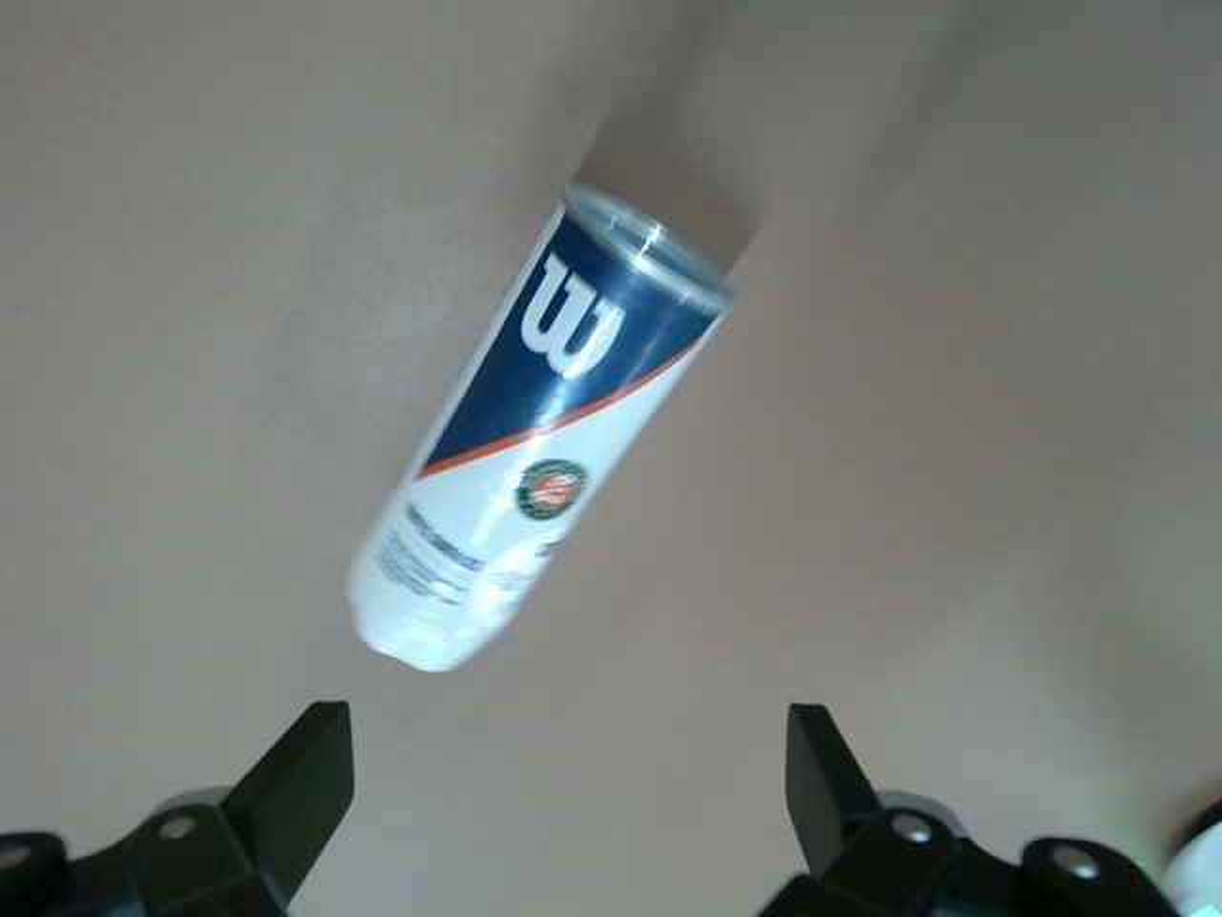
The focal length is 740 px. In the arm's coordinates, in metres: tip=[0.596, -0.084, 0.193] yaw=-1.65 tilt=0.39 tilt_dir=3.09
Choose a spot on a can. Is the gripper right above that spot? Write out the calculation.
Can: pixel (613, 306)
Where the gripper would land: (584, 478)
Gap right in the image: about 0.012 m
Gap up in the image: about 0.066 m
Image right, in the arm's axes = (cos(yaw), sin(yaw)) = (cos(-1.65), sin(-1.65)) = (-0.079, -0.997)
Image up, in the arm's axes = (-sin(yaw), cos(yaw)) = (0.997, -0.079)
Move = gap right * image right + gap up * image up = 0.012 * (-0.079, -0.997) + 0.066 * (0.997, -0.079) = (0.065, -0.017) m
Target = tip + move = (0.596, -0.084) + (0.065, -0.017) = (0.661, -0.101) m
Length of the move = sqrt(0.065^2 + (-0.017)^2) = 0.067 m
Lined up (within 0.02 m)? 0.067 >= 0.02, so no
